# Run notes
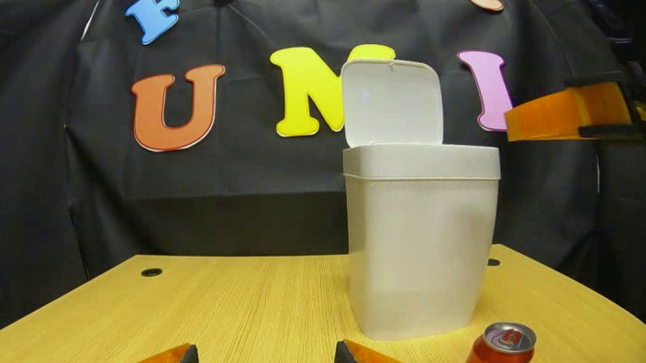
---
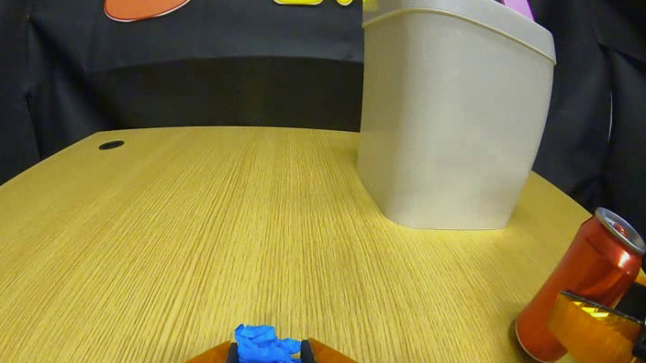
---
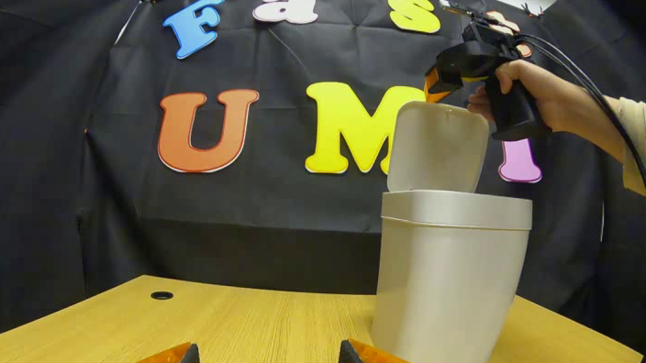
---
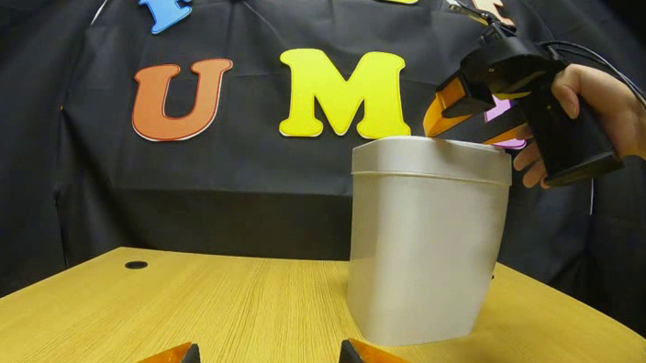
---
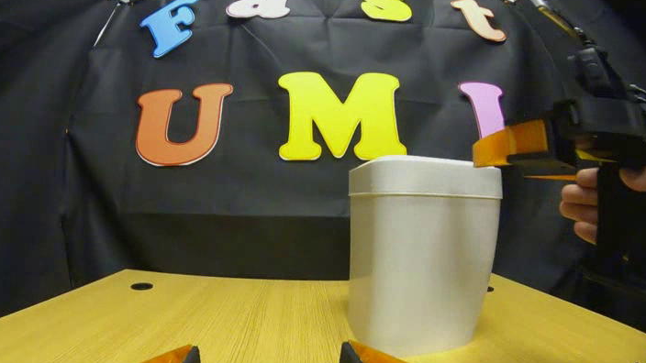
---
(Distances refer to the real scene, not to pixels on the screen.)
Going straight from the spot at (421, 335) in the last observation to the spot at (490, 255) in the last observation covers 148 mm.
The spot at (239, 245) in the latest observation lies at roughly 684 mm from the camera.
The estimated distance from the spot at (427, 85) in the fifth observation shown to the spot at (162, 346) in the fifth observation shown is 942 mm.
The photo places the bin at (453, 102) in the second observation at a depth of 232 mm.
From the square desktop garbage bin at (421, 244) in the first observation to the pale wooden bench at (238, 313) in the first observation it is 299 mm.
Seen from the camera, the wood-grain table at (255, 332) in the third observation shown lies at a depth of 411 mm.
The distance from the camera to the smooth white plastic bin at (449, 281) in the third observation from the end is 308 mm.
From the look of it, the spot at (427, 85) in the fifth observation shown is 810 mm from the camera.
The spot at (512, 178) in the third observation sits 703 mm from the camera.
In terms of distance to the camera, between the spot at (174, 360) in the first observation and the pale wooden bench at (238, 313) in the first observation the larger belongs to the pale wooden bench at (238, 313) in the first observation.
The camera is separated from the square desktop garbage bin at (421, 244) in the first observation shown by 322 mm.
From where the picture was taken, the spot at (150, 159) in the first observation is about 703 mm away.
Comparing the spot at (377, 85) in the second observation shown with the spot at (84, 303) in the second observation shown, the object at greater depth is the spot at (377, 85) in the second observation shown.
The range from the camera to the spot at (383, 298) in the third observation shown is 416 mm.
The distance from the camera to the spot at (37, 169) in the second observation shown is 340 mm.
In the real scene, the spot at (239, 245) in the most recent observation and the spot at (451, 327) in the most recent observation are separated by 532 mm, point to point.
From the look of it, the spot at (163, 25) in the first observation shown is 735 mm from the camera.
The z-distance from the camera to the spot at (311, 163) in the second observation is 421 mm.
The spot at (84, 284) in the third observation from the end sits 611 mm from the camera.
